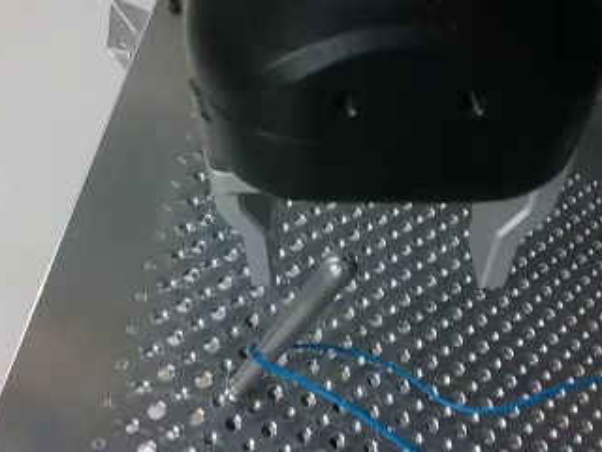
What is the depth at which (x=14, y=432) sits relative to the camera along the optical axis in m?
0.274

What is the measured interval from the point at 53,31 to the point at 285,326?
11.51 inches

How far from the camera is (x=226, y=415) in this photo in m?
0.307

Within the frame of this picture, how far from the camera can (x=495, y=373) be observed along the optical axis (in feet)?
1.229

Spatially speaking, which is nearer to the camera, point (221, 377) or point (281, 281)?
point (221, 377)

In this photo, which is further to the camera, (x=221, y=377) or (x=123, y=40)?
(x=123, y=40)

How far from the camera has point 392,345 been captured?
36.0 centimetres

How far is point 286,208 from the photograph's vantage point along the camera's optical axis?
1.273 ft

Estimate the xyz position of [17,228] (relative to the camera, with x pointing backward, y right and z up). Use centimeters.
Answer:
(-32.4, -15.4, -0.2)

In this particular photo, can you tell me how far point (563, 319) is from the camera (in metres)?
0.417

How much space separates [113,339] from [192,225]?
0.085 m

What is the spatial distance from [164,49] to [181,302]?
0.194 meters

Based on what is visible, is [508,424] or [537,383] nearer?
[508,424]

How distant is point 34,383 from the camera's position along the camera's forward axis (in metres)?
0.287

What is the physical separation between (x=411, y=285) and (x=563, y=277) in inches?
5.65

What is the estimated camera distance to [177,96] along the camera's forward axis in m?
0.405

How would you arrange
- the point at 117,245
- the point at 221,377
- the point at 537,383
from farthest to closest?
the point at 537,383
the point at 117,245
the point at 221,377

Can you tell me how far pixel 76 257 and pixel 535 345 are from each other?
1.006ft

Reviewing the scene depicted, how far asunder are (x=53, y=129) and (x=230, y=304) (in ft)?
0.503

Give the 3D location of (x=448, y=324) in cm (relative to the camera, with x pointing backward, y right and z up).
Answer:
(-38.3, 10.1, -6.7)

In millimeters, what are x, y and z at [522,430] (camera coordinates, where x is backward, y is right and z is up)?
(-362, 144, -133)

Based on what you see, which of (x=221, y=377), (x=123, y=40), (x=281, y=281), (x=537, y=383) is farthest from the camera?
(x=123, y=40)

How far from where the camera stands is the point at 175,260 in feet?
1.127
